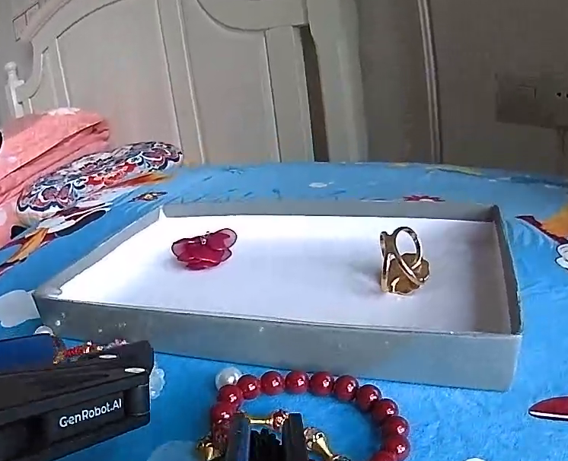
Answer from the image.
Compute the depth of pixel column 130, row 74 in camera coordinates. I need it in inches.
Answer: About 49.8 inches.
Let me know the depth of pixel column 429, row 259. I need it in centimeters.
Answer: 32.2 centimeters or so.
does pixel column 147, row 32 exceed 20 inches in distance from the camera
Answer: yes
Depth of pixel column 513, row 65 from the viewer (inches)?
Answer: Looks like 29.4 inches.
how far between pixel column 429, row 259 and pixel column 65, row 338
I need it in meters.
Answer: 0.258 meters
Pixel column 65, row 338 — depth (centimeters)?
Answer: Estimated at 28.8 centimeters.
